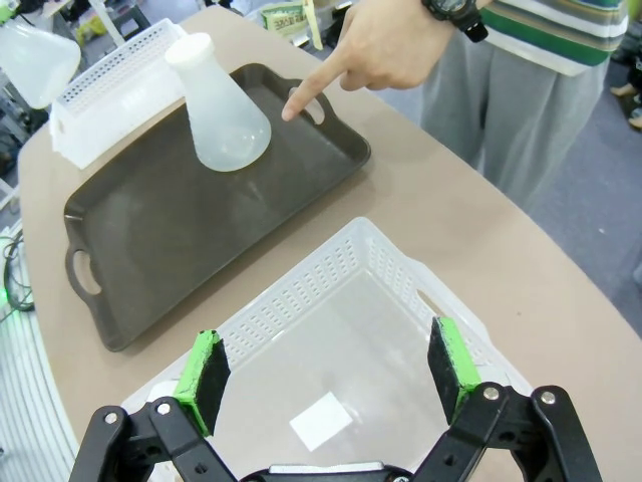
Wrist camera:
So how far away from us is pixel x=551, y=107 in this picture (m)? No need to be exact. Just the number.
0.50
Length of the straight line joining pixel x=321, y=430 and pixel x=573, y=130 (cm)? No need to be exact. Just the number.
63
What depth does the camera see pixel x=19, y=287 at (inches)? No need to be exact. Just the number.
25
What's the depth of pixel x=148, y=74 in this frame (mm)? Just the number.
590
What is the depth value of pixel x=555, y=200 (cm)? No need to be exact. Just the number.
129
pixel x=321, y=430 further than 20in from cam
no
